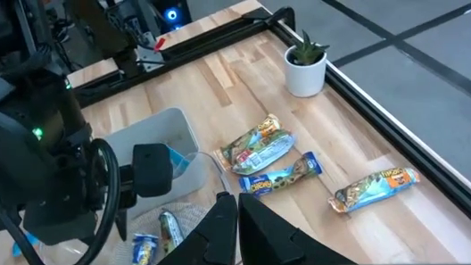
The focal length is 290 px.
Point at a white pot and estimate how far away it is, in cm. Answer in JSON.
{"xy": [303, 76], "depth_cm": 53.2}
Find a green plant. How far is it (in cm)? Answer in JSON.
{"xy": [308, 53], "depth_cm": 52.2}
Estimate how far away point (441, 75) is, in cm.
161.4
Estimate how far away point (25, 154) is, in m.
0.180
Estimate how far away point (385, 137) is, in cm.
47.2
